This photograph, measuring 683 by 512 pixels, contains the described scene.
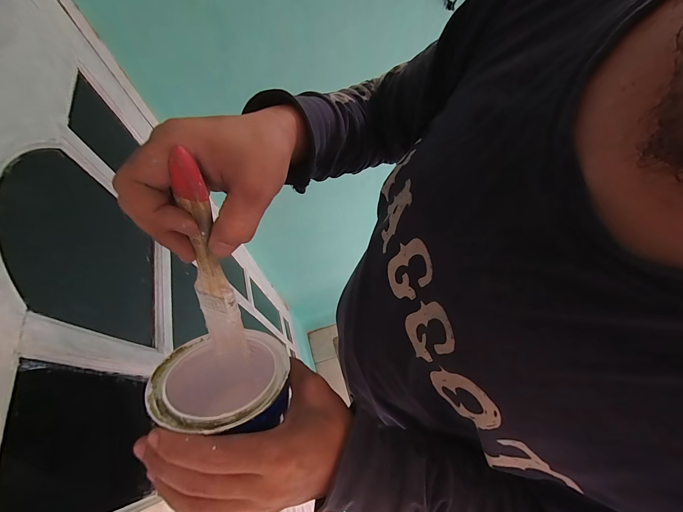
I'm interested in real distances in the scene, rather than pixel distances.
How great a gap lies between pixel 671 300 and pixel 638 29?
12.5 cm

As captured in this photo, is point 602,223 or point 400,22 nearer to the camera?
point 602,223

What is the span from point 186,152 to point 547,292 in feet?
0.660

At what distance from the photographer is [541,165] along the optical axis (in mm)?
152

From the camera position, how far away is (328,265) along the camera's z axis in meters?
1.274

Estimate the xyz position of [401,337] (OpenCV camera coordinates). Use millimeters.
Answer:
(52, 70, 252)

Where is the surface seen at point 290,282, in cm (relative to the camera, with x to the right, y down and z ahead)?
(-22.8, 11.7, 130.5)

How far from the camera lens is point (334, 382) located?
186.4cm

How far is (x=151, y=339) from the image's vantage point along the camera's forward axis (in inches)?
14.40

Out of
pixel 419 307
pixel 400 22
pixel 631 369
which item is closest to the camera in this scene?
pixel 631 369

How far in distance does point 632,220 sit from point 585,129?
0.048 m

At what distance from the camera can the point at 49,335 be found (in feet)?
0.753

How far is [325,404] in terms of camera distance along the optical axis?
22.2 cm

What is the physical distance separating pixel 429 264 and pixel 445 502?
172 mm

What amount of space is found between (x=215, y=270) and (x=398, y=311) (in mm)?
153

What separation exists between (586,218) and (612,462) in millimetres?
112

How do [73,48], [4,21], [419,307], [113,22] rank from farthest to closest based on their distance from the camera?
1. [113,22]
2. [73,48]
3. [4,21]
4. [419,307]

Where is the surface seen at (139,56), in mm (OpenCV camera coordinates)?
(-316, -311, 459)

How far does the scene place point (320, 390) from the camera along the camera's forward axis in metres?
0.231

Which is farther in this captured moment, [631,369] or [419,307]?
[419,307]

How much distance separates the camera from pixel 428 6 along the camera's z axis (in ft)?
1.679

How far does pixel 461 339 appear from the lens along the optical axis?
0.185 metres
